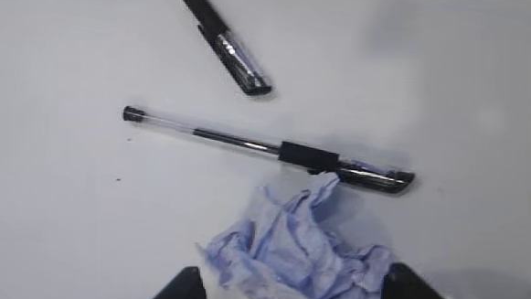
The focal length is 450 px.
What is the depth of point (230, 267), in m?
0.177
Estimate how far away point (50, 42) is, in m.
0.245
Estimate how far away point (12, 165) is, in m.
0.238
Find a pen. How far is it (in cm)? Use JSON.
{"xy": [240, 64], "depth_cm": 23.0}
